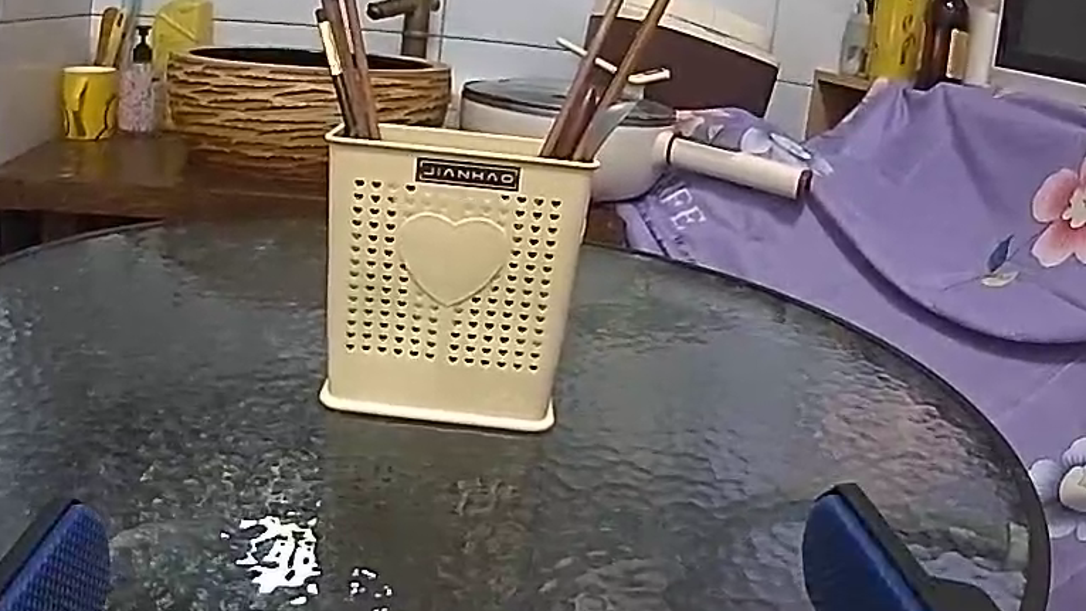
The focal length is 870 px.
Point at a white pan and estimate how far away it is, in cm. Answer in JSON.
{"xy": [644, 142], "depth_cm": 104.1}
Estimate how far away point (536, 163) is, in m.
0.442
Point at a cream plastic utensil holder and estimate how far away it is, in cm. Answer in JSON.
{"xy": [455, 237], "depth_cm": 45.6}
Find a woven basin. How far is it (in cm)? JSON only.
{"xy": [250, 109], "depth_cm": 99.8}
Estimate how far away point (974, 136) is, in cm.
103.6
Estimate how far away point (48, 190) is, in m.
0.953
